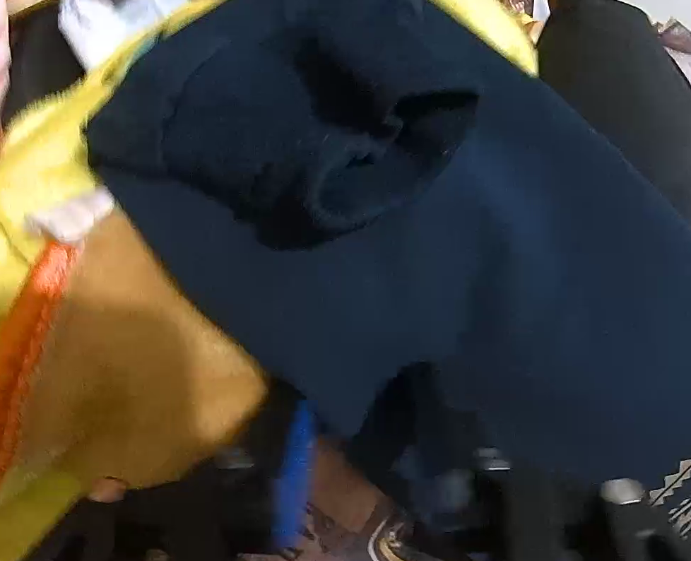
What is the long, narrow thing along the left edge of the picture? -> It is a bright orange strip that looks like fabric trim.
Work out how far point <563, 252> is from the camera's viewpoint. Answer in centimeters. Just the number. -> 10.8
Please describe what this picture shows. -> A blurry close-up shows a dark navy piece of cloth, partly folded over, lying on yellow and orange material, with dark gripper parts along the bottom edge.
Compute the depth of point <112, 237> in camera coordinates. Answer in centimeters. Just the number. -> 9.3
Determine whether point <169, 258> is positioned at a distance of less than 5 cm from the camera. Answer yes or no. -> no
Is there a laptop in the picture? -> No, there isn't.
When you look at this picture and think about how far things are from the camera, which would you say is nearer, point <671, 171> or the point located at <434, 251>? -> point located at <434, 251>
